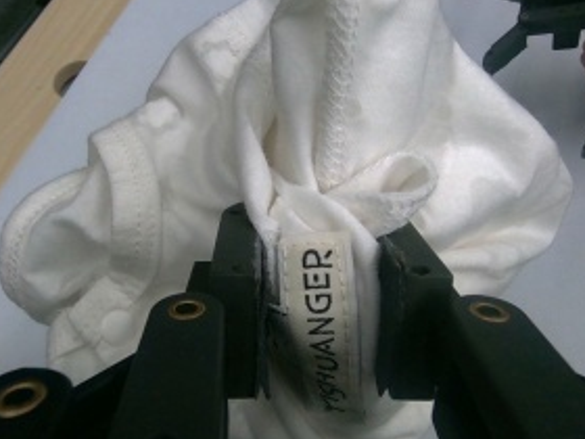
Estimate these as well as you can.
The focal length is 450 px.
Query: In terms of depth, which comes first from the camera: pixel (567, 76) or pixel (207, 304)?
(A) pixel (207, 304)
(B) pixel (567, 76)
Result: A
Query: Distance of pixel (118, 55) from the lens?
(A) 43.2 cm
(B) 23.2 cm
Result: A
Query: camera to pixel (57, 15) longer than camera to pixel (347, 435)?
(A) Yes
(B) No
Result: A
Query: How far into the scene is pixel (519, 74), counting from the camera?
(A) 45.1 cm
(B) 92.6 cm
(C) 22.0 cm
Result: A
Query: Camera-to-pixel (184, 387) range?
(A) 2.0 cm
(B) 3.3 cm
(C) 1.2 cm
(D) 5.6 cm
Result: D
